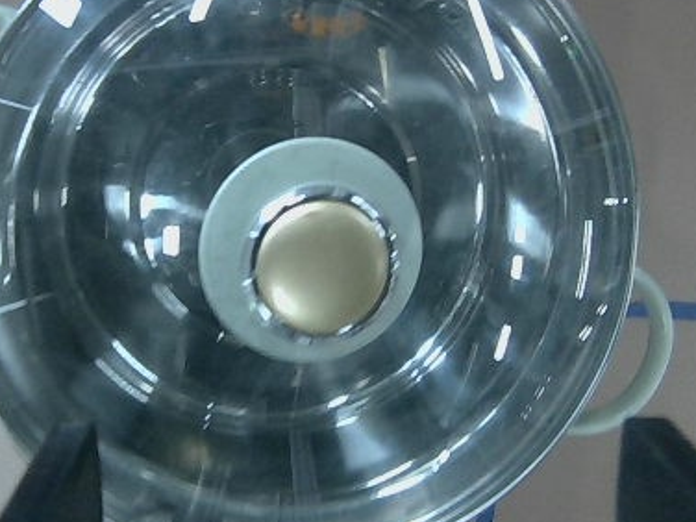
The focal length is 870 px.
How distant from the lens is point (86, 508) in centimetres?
13.5

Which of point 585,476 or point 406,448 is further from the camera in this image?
point 585,476

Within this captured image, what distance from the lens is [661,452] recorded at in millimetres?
133

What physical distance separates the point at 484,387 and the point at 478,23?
13.9 cm

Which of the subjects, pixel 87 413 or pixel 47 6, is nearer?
pixel 47 6

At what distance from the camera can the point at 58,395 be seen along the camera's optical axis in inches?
12.20

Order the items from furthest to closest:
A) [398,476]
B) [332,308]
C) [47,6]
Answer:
[398,476], [47,6], [332,308]

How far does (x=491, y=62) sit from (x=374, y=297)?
121mm

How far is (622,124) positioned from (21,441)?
0.235 meters

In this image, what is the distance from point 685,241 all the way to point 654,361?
0.487 feet

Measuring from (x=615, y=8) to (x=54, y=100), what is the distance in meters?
0.287

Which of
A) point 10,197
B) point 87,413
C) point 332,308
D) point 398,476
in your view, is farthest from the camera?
point 398,476

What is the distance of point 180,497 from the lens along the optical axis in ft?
1.037

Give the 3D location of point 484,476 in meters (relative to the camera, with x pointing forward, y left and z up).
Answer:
(0.326, -0.050, -0.080)

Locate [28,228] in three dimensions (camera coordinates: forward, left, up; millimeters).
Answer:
(307, 115, 12)

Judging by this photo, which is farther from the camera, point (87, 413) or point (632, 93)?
point (632, 93)

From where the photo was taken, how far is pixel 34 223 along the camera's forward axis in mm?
310

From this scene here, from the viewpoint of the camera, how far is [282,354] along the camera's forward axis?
0.871 ft

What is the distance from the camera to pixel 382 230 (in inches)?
9.59

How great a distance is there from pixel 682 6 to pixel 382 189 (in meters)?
0.267

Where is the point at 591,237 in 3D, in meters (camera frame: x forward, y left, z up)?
(0.321, -0.088, 0.009)

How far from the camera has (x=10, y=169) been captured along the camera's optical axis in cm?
29.1

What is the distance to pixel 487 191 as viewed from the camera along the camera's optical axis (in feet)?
1.140
